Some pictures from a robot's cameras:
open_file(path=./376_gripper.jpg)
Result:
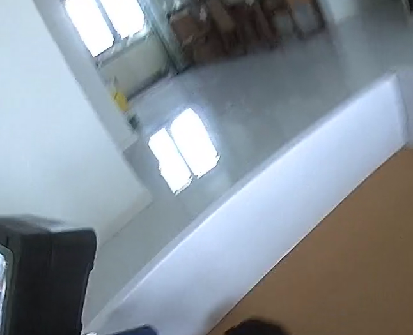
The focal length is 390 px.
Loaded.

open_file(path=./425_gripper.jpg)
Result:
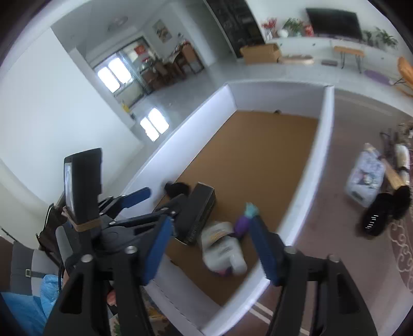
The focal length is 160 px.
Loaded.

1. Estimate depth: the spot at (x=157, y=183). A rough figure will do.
35 cm or so.
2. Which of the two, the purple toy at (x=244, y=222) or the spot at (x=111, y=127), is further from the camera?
The spot at (x=111, y=127) is deeper.
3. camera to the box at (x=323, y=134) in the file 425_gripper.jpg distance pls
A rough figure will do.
Maybe 17 cm.
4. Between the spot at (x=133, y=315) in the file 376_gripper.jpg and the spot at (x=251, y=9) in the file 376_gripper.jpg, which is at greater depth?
Looks like the spot at (x=251, y=9) in the file 376_gripper.jpg.
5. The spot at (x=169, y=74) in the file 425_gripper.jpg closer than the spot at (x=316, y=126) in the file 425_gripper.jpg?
no
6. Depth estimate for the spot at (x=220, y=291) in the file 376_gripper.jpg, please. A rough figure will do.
Somewhere near 34 cm.
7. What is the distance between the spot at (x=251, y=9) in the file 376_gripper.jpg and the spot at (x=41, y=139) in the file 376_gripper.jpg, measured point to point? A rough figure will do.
It comes to 308 cm.
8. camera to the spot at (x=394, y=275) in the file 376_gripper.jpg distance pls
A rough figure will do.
Close to 28 cm.
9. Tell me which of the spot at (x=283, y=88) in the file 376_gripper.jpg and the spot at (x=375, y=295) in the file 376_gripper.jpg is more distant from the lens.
The spot at (x=283, y=88) in the file 376_gripper.jpg is the more distant one.
